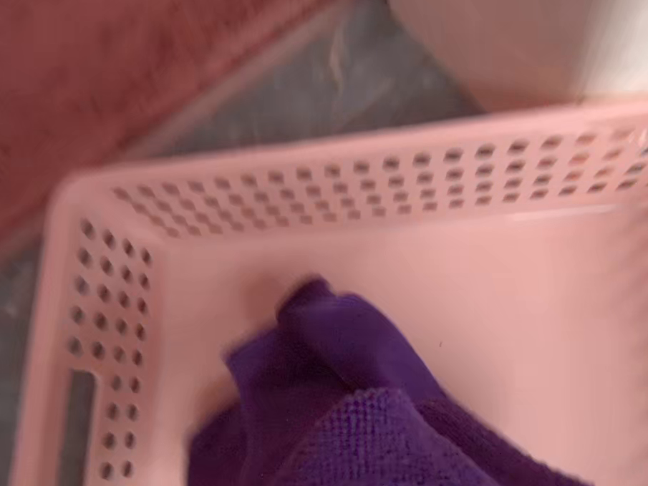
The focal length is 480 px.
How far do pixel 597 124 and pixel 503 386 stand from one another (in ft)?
0.43

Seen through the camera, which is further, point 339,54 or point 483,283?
point 339,54

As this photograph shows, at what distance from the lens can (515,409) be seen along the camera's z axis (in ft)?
0.80

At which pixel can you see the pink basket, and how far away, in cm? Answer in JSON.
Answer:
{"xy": [433, 181], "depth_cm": 24.9}

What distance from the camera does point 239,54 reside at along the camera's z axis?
1.257 ft

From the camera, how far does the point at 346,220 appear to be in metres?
0.29

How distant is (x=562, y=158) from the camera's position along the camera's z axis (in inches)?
8.93

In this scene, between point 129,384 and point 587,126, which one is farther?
point 129,384

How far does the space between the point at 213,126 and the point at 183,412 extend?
0.19 meters

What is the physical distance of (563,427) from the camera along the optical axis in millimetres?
233

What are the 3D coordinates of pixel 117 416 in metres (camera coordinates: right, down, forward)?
(-0.114, 0.092, 0.274)

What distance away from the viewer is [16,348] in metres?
0.35

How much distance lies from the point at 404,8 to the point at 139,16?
0.552ft

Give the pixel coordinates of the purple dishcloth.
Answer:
[360, 471]

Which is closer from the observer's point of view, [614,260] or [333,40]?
[614,260]

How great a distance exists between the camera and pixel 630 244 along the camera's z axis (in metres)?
0.25

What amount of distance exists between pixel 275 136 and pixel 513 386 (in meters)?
0.22

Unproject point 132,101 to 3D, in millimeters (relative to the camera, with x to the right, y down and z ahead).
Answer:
(-133, -91, 374)

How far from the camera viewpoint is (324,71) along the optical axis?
355mm
